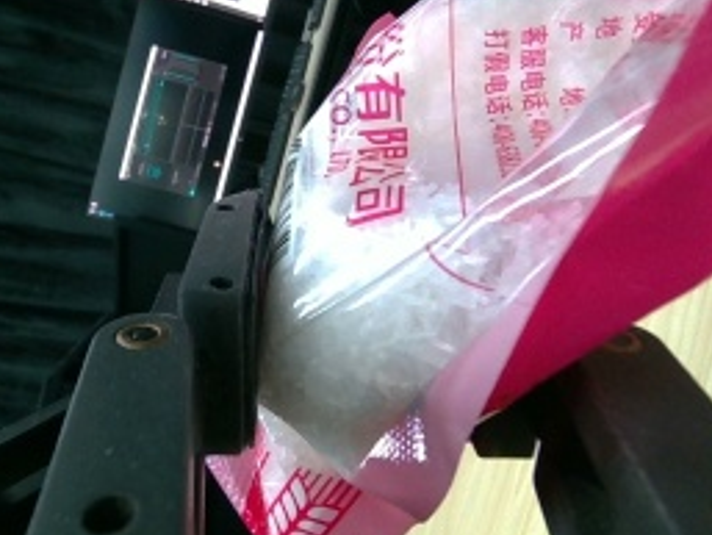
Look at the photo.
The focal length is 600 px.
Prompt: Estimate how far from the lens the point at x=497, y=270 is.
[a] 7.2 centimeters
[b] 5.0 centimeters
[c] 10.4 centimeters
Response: [a] 7.2 centimeters

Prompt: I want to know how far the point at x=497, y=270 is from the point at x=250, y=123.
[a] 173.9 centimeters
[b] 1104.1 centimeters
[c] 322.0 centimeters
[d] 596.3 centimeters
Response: [a] 173.9 centimeters

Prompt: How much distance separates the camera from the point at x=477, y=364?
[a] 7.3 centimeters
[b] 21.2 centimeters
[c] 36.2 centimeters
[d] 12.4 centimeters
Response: [a] 7.3 centimeters

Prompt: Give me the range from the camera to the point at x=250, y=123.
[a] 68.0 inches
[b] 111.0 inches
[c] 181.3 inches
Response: [a] 68.0 inches

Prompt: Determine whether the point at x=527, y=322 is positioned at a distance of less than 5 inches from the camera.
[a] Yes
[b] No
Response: [a] Yes

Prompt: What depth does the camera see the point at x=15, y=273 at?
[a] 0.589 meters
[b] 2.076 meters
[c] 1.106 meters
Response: [b] 2.076 meters

